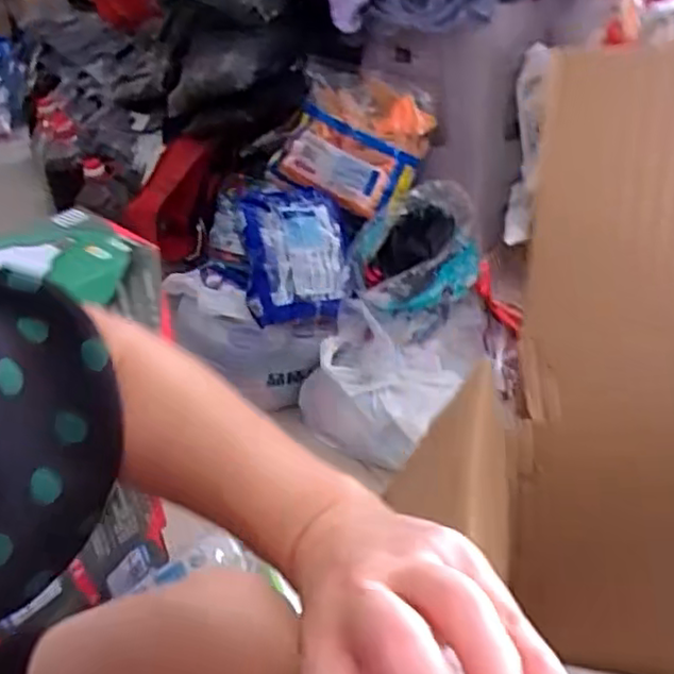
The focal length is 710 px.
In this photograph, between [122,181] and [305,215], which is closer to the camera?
[305,215]

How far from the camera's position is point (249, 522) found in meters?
0.338

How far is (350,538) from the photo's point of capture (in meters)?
0.287

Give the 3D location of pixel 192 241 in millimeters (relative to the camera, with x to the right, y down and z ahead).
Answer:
(-336, -222, 1666)

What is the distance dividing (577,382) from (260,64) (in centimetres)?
106.8

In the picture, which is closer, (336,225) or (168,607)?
(168,607)

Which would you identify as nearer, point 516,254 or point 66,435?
point 66,435

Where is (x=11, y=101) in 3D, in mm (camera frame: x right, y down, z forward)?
(-1171, -847, 2567)

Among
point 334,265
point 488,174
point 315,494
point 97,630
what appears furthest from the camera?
point 488,174

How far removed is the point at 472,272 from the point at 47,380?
98.6 cm

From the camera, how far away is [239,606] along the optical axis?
48.1cm

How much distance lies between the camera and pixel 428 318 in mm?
1237

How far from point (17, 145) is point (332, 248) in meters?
1.935

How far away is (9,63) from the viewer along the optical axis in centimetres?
250.8

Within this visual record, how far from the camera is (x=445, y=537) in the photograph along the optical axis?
0.867 ft

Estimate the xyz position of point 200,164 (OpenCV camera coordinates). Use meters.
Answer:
(-0.309, -0.391, 1.616)

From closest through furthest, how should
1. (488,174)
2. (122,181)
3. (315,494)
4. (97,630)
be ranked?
(315,494)
(97,630)
(488,174)
(122,181)

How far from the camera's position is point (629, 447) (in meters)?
0.689

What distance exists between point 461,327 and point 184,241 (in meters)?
0.732

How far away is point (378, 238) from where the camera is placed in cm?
120.1

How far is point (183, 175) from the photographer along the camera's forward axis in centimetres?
166.8

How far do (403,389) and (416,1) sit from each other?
61.0 centimetres

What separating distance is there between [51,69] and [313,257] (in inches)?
53.38
